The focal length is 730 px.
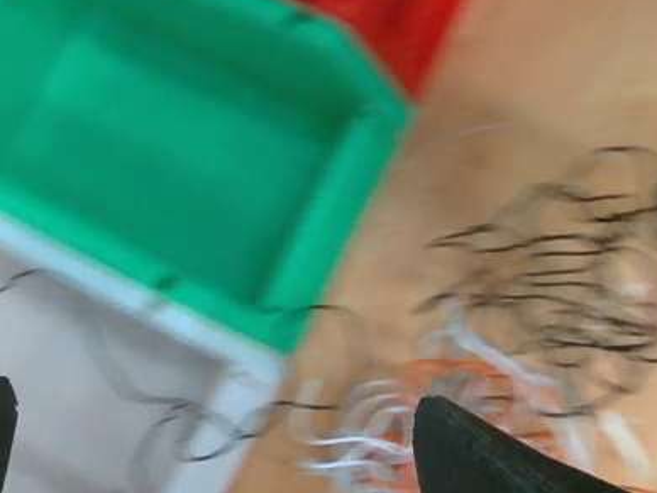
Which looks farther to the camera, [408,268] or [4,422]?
[408,268]

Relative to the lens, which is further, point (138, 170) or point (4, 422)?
point (138, 170)

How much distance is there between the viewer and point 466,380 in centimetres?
35.0

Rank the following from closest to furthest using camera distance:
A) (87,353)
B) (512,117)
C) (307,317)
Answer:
(307,317), (87,353), (512,117)

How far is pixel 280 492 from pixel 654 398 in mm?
177

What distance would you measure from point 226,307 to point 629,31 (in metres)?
0.238

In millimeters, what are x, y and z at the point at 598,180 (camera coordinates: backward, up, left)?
(-367, 29, -123)

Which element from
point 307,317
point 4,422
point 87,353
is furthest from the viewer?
point 87,353

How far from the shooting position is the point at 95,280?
268 millimetres

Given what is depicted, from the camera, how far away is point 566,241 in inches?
14.24

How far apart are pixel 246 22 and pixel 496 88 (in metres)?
0.133

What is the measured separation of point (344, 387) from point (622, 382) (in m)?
0.127

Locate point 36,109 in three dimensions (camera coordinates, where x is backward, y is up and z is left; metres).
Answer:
(-0.351, 0.068, 0.145)

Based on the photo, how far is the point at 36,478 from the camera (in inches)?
12.69

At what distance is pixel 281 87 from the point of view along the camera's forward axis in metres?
0.345

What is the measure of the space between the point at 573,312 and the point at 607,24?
0.137 m

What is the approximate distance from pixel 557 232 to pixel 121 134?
0.213m

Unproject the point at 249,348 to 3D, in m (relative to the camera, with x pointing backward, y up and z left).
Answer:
(-0.293, -0.041, 0.032)

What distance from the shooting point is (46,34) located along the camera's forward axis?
333mm

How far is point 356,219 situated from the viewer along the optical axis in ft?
1.061

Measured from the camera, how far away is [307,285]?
12.25 inches

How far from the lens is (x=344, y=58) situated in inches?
11.48
